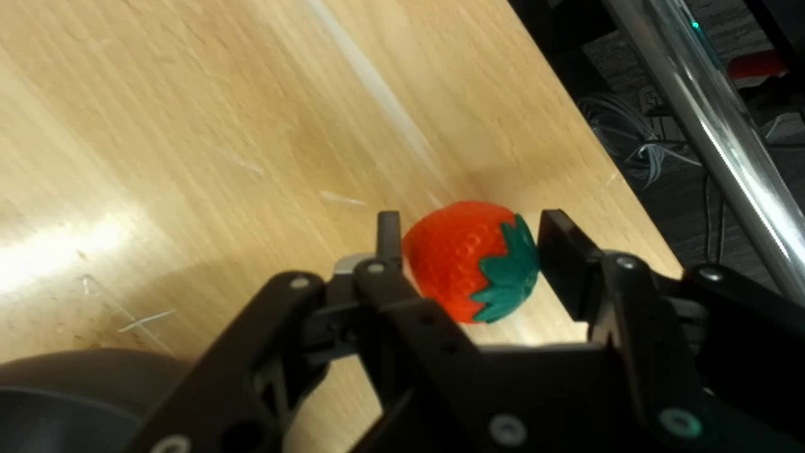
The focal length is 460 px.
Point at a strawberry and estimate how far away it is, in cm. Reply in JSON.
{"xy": [453, 255], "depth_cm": 14.6}
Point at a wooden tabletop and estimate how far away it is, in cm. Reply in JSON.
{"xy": [189, 158], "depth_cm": 18.4}
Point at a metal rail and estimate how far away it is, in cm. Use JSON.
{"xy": [710, 126], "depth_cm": 22.7}
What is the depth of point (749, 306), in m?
0.10
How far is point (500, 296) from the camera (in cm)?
14.5
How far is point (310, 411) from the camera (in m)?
0.21
